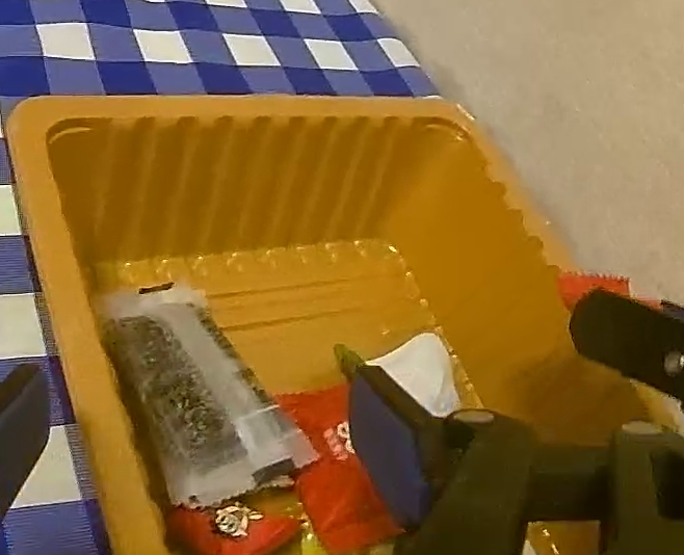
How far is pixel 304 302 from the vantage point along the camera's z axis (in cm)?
33.4

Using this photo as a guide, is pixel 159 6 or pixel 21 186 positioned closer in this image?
pixel 21 186

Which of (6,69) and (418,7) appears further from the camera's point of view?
(418,7)

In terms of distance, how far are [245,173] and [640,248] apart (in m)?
0.22

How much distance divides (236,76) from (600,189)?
0.21m

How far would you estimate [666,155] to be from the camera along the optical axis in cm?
37.3

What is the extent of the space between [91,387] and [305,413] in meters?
0.09

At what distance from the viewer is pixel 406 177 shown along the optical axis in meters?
0.36

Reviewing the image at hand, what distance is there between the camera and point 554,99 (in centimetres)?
42.5

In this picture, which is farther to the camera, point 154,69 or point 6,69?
point 154,69

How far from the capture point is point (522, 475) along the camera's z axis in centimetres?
8.9

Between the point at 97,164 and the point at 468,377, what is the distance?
187 millimetres

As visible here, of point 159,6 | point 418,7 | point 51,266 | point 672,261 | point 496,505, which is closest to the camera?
point 496,505

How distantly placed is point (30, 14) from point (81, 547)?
28.3cm

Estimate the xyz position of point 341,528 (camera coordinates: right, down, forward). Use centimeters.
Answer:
(0.2, 8.4, 25.0)

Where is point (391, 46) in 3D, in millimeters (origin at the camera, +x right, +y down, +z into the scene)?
(35, -151, 496)

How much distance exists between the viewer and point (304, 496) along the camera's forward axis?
25.6 cm

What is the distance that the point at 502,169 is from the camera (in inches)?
13.57

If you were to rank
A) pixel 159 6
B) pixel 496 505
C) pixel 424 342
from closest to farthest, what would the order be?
pixel 496 505 < pixel 424 342 < pixel 159 6

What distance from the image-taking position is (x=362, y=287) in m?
0.35

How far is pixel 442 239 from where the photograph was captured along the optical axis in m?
0.36

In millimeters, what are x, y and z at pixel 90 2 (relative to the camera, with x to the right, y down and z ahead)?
(-138, -154, 399)

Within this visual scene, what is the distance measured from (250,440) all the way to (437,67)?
32.7 centimetres
